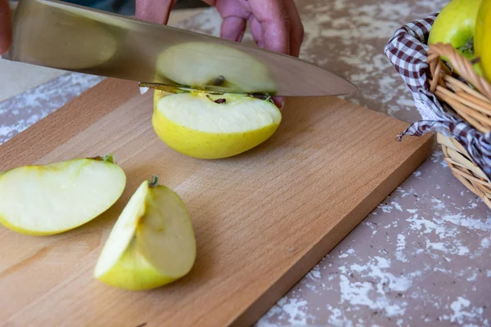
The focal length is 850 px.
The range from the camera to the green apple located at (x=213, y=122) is 49.4 cm.
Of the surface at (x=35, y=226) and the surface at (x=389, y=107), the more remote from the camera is the surface at (x=389, y=107).
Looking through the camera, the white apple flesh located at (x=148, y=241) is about 42.5 cm away.
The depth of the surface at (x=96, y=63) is 50.5 cm.
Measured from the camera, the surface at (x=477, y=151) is 43.1 cm away.
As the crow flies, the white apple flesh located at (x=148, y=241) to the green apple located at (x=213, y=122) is 9.8 cm.
